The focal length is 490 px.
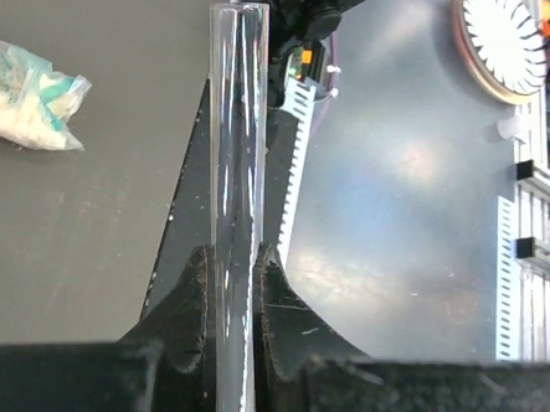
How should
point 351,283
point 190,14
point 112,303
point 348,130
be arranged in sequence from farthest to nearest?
1. point 348,130
2. point 351,283
3. point 190,14
4. point 112,303

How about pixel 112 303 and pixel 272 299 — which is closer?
pixel 272 299

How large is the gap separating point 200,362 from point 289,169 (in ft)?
1.489

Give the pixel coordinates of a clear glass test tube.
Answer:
(236, 147)

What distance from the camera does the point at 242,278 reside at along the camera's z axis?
0.131 metres

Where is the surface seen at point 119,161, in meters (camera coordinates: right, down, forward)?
(-0.136, -0.038, 0.414)

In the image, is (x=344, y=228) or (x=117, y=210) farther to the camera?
(x=344, y=228)

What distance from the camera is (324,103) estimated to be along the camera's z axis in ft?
1.864

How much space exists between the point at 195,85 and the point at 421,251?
33.7cm

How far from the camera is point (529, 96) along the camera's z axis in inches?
30.81

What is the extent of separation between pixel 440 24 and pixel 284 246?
1.541ft

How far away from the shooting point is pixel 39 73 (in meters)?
0.352

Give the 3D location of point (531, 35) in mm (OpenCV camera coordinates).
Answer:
(421, -281, 821)

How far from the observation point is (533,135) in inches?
31.45

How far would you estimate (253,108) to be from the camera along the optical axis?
0.134 metres

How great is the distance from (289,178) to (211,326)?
1.402ft

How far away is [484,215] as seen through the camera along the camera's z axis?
69.8cm

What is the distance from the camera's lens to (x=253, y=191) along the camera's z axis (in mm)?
142
